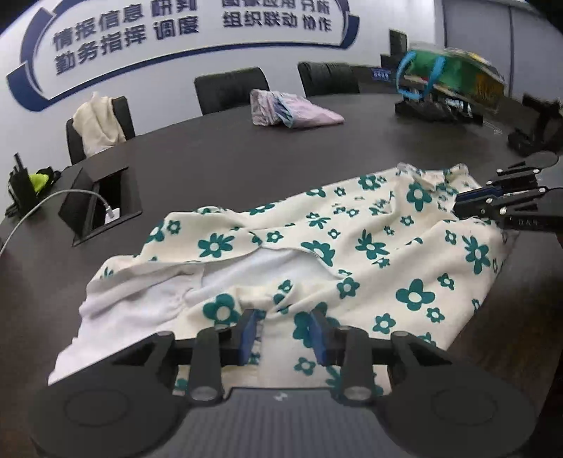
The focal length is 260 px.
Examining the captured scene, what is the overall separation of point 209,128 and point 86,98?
2.12 metres

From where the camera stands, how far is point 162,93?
2.00 m

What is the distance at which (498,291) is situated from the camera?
181mm

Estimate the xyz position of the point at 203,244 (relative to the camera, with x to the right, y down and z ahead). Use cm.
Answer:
(-6.9, -0.9, 22.7)

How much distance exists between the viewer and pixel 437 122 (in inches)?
28.17

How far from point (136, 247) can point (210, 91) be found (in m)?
1.58

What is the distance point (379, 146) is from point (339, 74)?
61.96 inches

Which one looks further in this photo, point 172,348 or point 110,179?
point 110,179

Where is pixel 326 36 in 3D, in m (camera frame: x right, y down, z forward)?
(0.555, -2.731, 2.393)

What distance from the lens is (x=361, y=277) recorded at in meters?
0.17

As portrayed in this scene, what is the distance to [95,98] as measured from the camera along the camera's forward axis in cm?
118.2

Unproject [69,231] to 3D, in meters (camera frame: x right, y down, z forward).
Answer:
(-0.351, -0.038, 0.327)

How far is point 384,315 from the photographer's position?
15.6 cm

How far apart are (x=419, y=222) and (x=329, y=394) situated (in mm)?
237

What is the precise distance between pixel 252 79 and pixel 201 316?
5.956ft

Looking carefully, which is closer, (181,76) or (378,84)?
(181,76)

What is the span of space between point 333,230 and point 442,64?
75.4cm

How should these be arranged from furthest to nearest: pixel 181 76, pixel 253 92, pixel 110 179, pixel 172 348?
pixel 181 76, pixel 253 92, pixel 110 179, pixel 172 348

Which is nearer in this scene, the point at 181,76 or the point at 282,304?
the point at 282,304

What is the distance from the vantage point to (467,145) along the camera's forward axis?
52.3 centimetres

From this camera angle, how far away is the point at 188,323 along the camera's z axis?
0.16 meters

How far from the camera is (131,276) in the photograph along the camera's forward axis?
0.637 feet

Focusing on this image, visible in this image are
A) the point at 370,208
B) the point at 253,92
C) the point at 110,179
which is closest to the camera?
the point at 370,208
